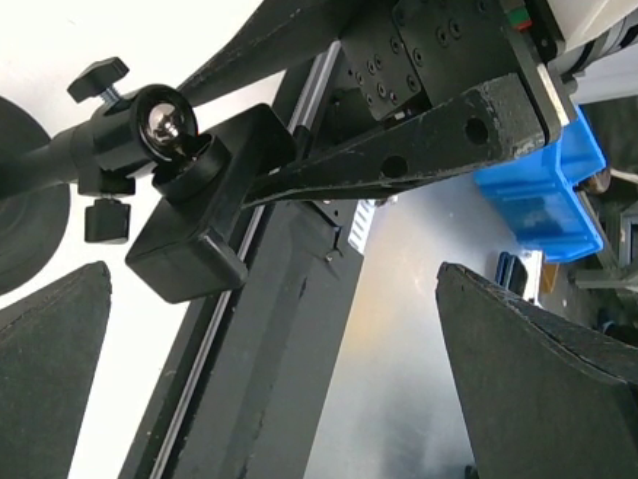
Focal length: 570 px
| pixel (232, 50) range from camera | 7.7in. |
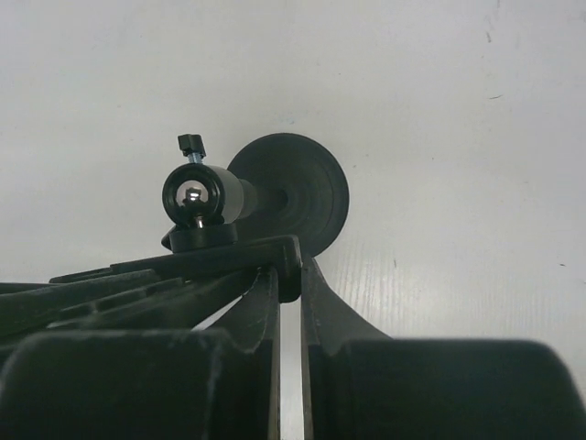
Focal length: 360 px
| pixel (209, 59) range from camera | 15.0in. |
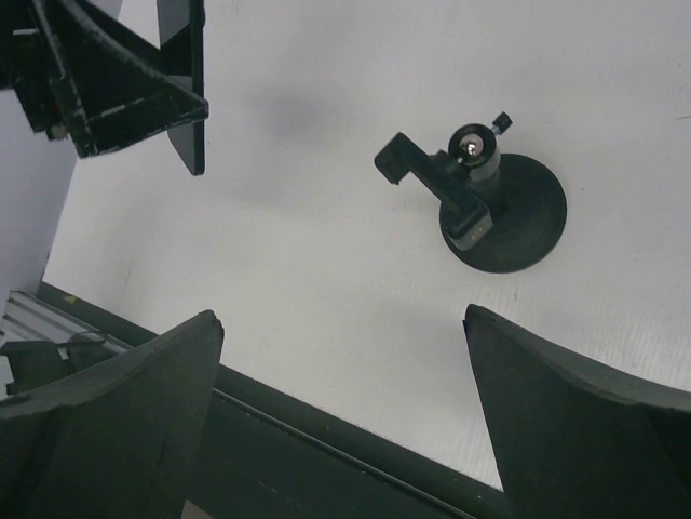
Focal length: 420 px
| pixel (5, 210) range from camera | 27.2in. |
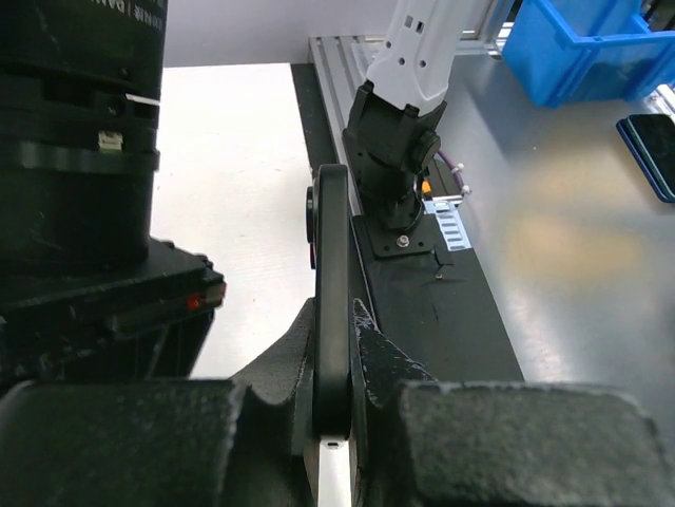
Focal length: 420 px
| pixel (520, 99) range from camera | 24.6in. |
